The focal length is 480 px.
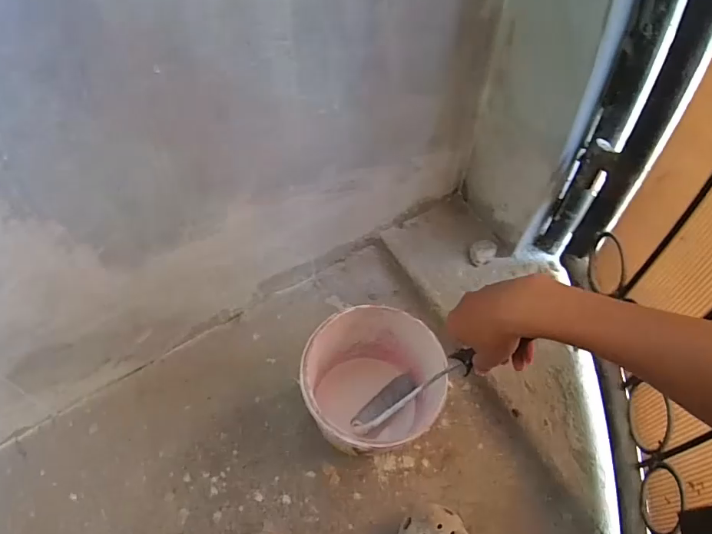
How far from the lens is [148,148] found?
40.9 cm

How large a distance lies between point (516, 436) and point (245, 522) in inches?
16.06

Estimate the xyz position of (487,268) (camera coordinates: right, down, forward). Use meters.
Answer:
(0.215, -0.003, 0.758)

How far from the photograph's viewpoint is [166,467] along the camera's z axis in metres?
0.595

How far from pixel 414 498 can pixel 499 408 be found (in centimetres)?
18.3

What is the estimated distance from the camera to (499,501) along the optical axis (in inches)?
23.89

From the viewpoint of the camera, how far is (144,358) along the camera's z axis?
65.7cm

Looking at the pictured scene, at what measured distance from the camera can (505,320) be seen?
365 millimetres

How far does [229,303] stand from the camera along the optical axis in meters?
0.684

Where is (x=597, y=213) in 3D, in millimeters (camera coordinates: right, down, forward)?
(360, -91, 639)

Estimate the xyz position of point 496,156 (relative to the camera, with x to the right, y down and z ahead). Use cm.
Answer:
(22.0, -17.5, 70.6)

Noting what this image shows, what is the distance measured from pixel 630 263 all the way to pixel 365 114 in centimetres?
39.7

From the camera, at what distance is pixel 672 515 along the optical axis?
42.7 centimetres

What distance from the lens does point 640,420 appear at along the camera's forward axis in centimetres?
54.6

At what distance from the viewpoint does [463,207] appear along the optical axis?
810 mm
